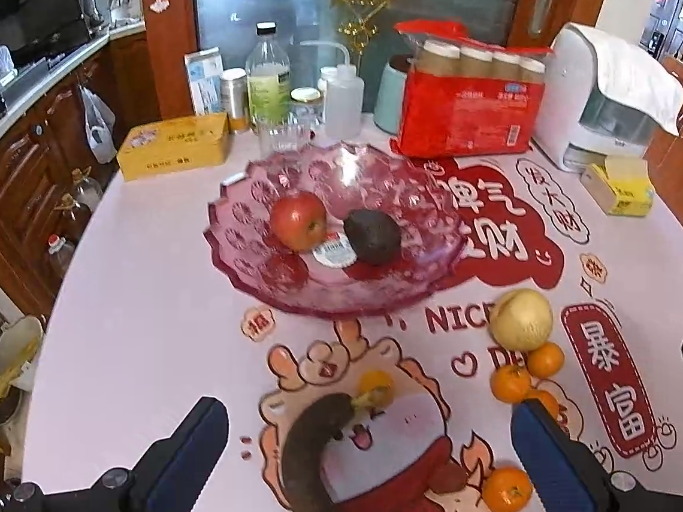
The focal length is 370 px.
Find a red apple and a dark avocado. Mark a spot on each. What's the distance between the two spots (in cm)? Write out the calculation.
Red apple: pixel (299, 222), depth ≈ 38.3 cm
Dark avocado: pixel (374, 237), depth ≈ 38.4 cm
Difference across the image ≈ 8.1 cm
Depth difference = 38.4 - 38.3 = 0.1 cm
Total distance = √(difference across the image² + depth difference²) = √(8.1² + 0.1²) = 8.1 cm
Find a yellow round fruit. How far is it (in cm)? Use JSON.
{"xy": [522, 318], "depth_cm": 32.7}
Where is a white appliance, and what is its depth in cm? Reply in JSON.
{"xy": [595, 99], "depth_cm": 47.6}
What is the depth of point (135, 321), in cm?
35.0
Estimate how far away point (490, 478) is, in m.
0.276
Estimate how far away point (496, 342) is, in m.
0.381
